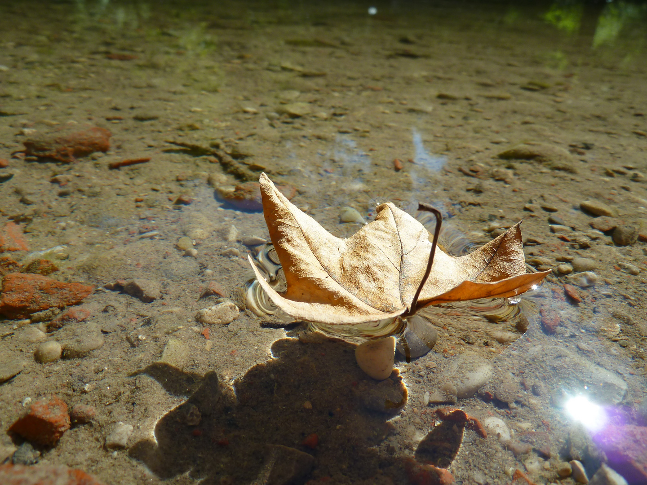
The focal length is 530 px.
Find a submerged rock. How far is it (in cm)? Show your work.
Pixel: (417, 341)
Endpoints: (398, 352), (435, 329)
Apparent size = sqrt((435 - 398)^2 + (352 - 329)^2) = 44 px
Real size ≈ 2.2 cm
Distance = focal length * real size / apparent size = 530 * 2.2 / 44 = 26.5 cm
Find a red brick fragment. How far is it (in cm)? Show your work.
Pixel: (69, 145)
Endpoints: (24, 151), (109, 139)
Apparent size = sqrt((109 - 24)^2 + (151 - 139)^2) = 86 px
Real size ≈ 7.1 cm
Distance = focal length * real size / apparent size = 530 * 7.1 / 86 = 43.8 cm
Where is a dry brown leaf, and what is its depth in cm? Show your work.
Pixel: (379, 266)
Endpoints: (250, 258), (542, 277)
Apparent size = sqrt((542 - 250)^2 + (277 - 258)^2) = 293 px
Real size ≈ 14.7 cm
Distance = focal length * real size / apparent size = 530 * 14.7 / 293 = 26.6 cm
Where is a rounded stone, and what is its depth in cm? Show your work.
Pixel: (376, 357)
Endpoints: (367, 374), (388, 337)
Apparent size = sqrt((388 - 367)^2 + (374 - 337)^2) = 43 px
Real size ≈ 2.1 cm
Distance = focal length * real size / apparent size = 530 * 2.1 / 43 = 25.9 cm
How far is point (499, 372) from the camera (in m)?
0.259
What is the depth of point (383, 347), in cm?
25.9
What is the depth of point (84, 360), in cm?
25.8
